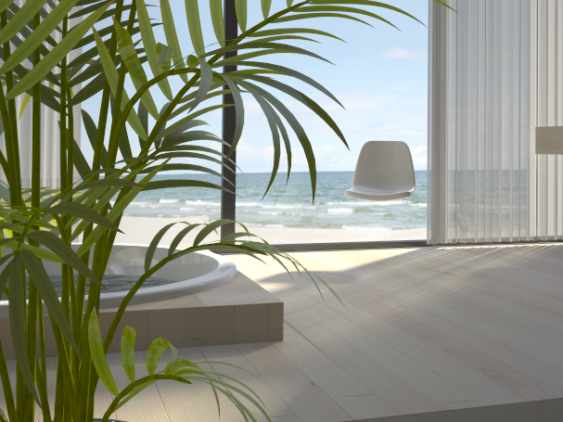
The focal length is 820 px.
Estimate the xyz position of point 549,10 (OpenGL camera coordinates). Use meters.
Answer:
(1.78, 1.33, -5.25)

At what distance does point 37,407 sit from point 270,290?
1680 millimetres

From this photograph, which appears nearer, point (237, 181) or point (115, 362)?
point (115, 362)

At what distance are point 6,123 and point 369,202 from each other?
47.9 feet

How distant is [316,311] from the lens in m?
3.23

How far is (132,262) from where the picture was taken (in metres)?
4.00

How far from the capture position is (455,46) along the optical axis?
16.6 feet

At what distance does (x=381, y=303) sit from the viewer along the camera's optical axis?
3.37 metres

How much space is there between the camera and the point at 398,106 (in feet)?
50.3

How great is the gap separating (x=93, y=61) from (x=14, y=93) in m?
0.47

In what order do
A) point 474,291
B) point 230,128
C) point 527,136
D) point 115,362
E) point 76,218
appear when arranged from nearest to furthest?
point 76,218
point 115,362
point 474,291
point 230,128
point 527,136

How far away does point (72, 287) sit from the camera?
103 centimetres

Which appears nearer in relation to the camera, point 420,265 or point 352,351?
point 352,351

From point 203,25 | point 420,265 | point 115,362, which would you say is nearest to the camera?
point 115,362

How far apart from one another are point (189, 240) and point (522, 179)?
10.5m

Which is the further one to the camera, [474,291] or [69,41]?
[474,291]

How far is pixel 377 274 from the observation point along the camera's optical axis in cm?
411

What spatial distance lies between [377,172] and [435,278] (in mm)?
1005

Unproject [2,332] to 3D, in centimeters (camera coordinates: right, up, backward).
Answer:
(-81, -35, -253)

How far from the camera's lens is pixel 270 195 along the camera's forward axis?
50.4 ft

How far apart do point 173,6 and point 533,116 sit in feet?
35.1

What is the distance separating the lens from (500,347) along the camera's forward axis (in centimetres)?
264

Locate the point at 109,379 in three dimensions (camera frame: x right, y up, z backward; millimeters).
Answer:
(-205, -201, -1035)
